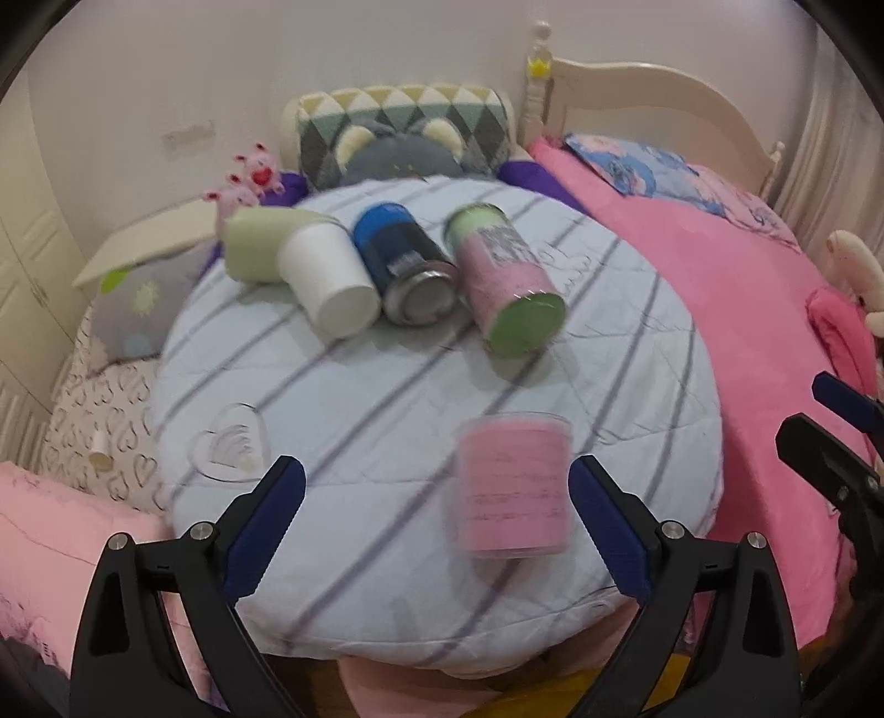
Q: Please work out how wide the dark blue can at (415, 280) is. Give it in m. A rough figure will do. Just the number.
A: 0.06
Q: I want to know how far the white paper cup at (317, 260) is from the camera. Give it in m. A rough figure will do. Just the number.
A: 0.24
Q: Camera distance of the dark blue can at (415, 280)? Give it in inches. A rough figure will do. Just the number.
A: 9
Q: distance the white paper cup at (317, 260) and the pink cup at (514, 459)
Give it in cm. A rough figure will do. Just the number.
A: 20
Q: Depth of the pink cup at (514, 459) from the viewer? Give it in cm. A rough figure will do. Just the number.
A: 15
